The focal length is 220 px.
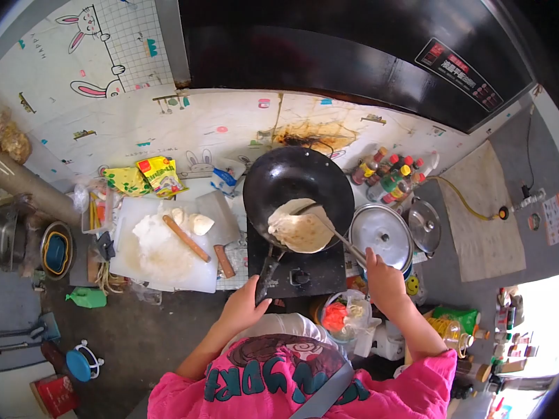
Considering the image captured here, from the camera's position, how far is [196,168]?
75.1cm

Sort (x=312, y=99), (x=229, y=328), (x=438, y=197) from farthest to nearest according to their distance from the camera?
(x=438, y=197) → (x=312, y=99) → (x=229, y=328)

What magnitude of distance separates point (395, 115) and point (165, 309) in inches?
61.79

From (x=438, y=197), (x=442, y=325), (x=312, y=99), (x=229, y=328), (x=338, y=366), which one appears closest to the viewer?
(x=338, y=366)

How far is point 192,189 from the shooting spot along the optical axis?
2.538 ft

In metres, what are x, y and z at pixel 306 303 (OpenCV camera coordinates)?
(0.183, 0.606, 1.303)

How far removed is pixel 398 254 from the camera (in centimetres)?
69.4

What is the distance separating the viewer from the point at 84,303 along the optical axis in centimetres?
82.3

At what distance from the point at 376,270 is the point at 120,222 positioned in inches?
34.35

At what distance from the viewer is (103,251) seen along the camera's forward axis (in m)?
0.604

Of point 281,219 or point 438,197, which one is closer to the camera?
point 281,219

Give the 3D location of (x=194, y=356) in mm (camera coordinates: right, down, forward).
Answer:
(-162, 286, 322)

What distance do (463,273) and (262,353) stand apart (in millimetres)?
1124

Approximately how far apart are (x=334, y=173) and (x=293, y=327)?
454 millimetres

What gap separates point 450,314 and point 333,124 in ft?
3.465

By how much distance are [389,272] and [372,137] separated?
512 mm

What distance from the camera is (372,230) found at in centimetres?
72.7

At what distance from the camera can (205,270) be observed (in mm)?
674

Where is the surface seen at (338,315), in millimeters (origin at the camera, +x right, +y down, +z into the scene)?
(288, 500, 911)

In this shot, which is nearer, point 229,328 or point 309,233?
point 229,328

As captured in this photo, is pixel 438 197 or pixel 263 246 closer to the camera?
pixel 263 246

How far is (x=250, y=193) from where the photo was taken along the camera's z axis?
1.894ft

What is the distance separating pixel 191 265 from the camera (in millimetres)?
673
